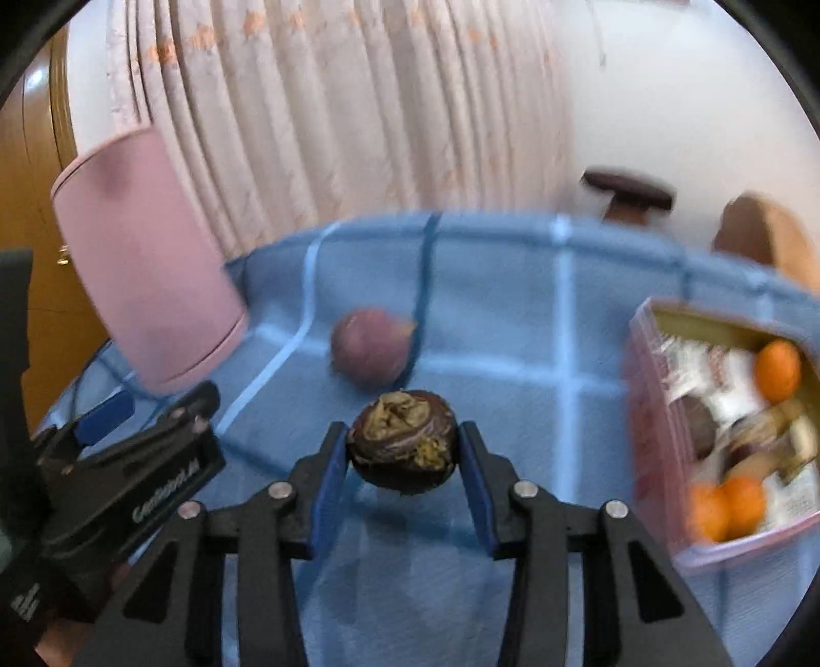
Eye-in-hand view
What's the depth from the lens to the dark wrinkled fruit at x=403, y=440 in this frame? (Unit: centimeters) It's about 10.1 centimeters away.
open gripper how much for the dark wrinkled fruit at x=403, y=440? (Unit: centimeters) Around 3.8 centimeters across.
